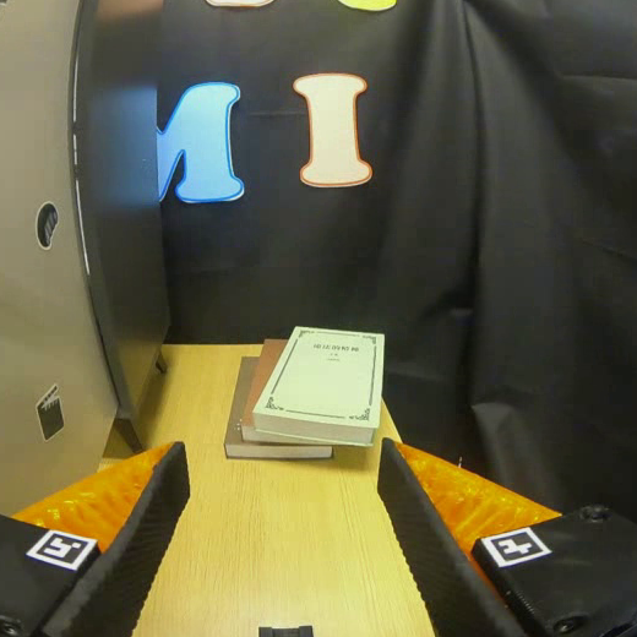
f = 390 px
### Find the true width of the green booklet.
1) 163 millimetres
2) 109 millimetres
1) 163 millimetres

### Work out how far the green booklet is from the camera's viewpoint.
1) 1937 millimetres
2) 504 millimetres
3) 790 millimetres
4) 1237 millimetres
2) 504 millimetres

